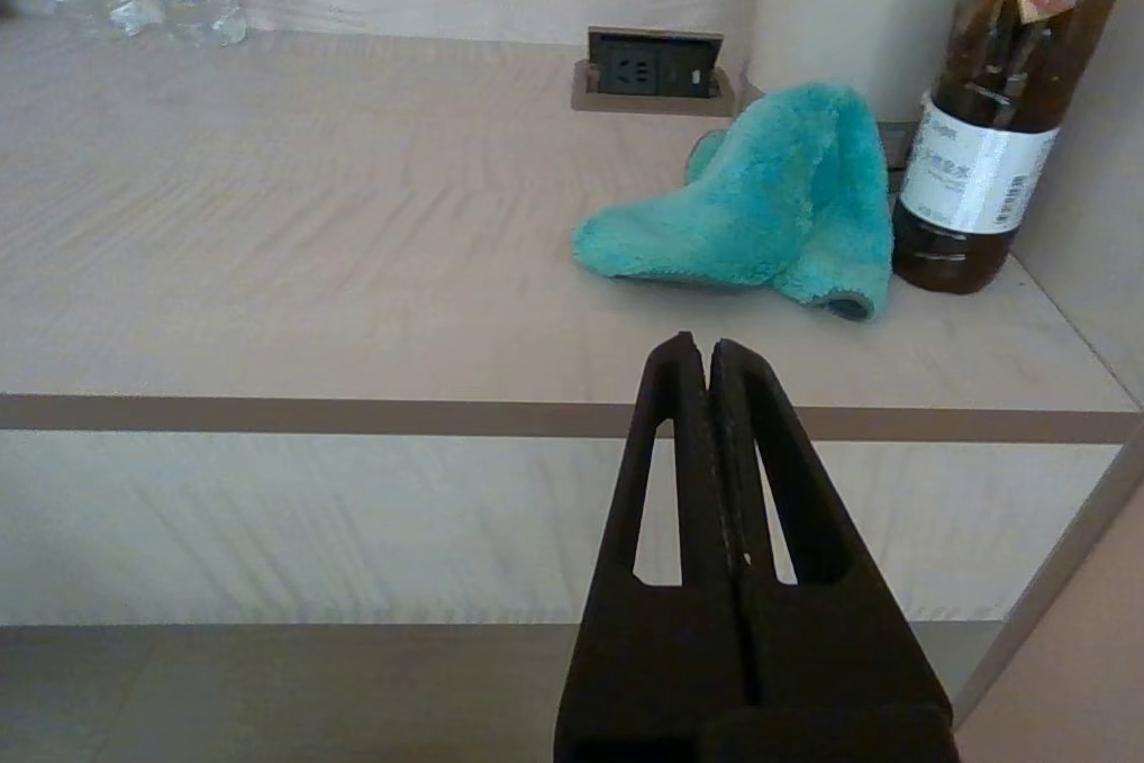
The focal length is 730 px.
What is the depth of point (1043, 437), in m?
0.333
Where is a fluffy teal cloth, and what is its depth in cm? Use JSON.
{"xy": [773, 220], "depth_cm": 35.3}
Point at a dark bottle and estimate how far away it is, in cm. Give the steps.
Pixel: (1018, 52)
Opposite edges: (929, 99), (1050, 151)
Apparent size = sqrt((1050 - 929)**2 + (151 - 99)**2) = 132 px
Real size ~ 6.1 cm
Depth = focal length * real size / apparent size = 730 * 6.1 / 132 = 33.7 cm
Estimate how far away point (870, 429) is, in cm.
32.1
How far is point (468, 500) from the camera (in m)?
0.339
